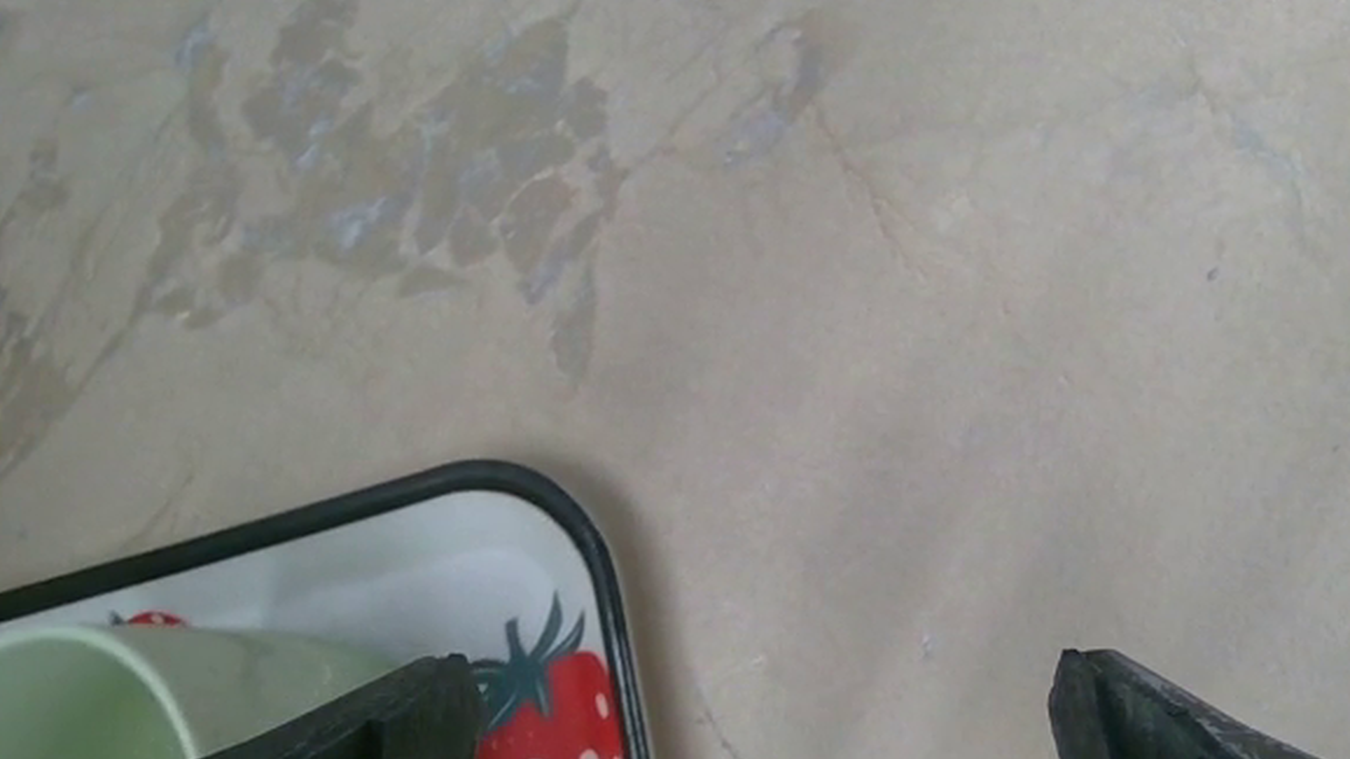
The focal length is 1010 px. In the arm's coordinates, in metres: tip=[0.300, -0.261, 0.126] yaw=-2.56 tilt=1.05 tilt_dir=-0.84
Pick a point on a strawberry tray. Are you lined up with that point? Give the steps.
Strawberry tray: at (451, 561)
Where the gripper would land if it went straight down: (901, 690)
Offset right in the picture ≈ -0.125 m
Offset up in the picture ≈ 0.036 m
Picture right, in the arm's axes = (cos(yaw), sin(yaw)) = (cos(-2.56), sin(-2.56)) = (-0.836, -0.549)
Picture up, in the arm's axes = (-sin(yaw), cos(yaw)) = (0.549, -0.836)
Move = offset right × picture right + offset up × picture up = -0.125 × (-0.836, -0.549) + 0.036 × (0.549, -0.836) = (0.124, 0.039) m
Goal = tip + move = (0.300, -0.261) + (0.124, 0.039) = (0.424, -0.222) m
Distance to move = √(0.124² + 0.039²) = 0.130 m
Lined up (within 0.02 m)? 0.130 ≥ 0.02, so no
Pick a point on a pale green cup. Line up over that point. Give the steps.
Pale green cup: at (73, 708)
Where the gripper would land if it went straight down: (901, 690)
Offset right in the picture ≈ -0.179 m
Offset up in the picture ≈ -0.005 m
Picture right, in the arm's axes = (cos(yaw), sin(yaw)) = (cos(-2.56), sin(-2.56)) = (-0.836, -0.549)
Picture up, in the arm's axes = (-sin(yaw), cos(yaw)) = (0.549, -0.836)
Move = offset right × picture right + offset up × picture up = -0.179 × (-0.836, -0.549) + (-0.005) × (0.549, -0.836) = (0.147, 0.102) m
Goal = tip + move = (0.300, -0.261) + (0.147, 0.102) = (0.447, -0.159) m
Distance to move = √(0.147² + 0.102²) = 0.179 m
Lined up to begin with (within 0.02 m)? 0.179 ≥ 0.02, so no
